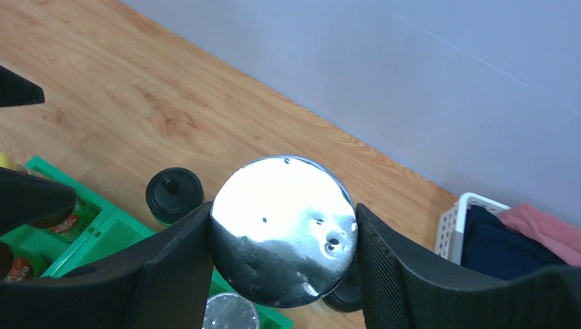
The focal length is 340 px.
**Question:** The spot at (490,30) nearer to the lens than the spot at (110,178)?
**Answer:** yes

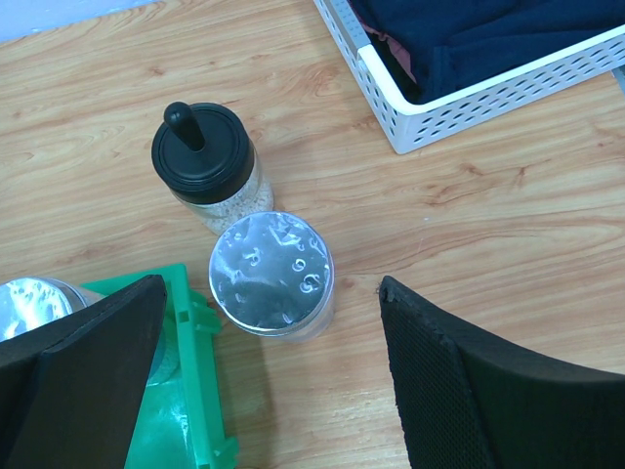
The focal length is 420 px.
**Question:** The spot at (280,361) nearer to the lens than the spot at (469,376)?
**Answer:** no

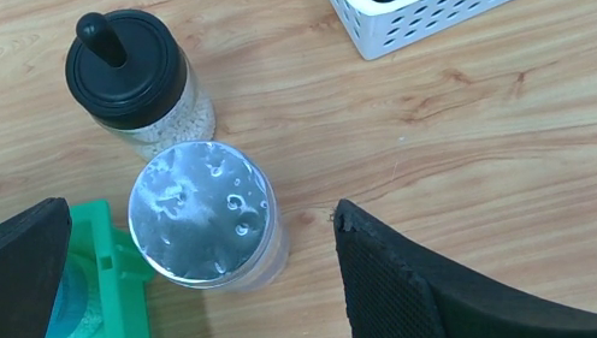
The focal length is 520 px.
**Question:** The spot at (141,337) nearer to the lens than the spot at (96,128)?
**Answer:** yes

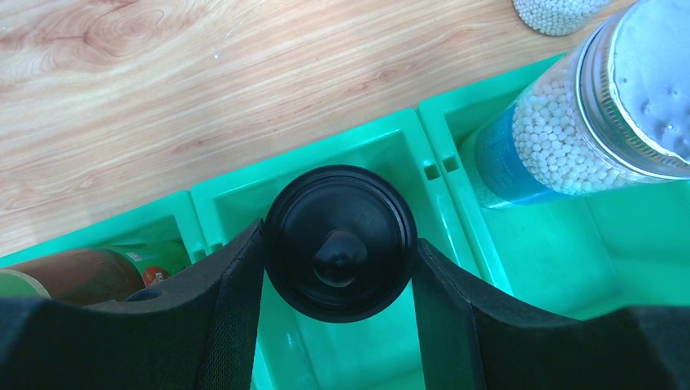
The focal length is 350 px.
**Question:** The spot at (620,22) nearer to the lens than the spot at (129,136)?
**Answer:** yes

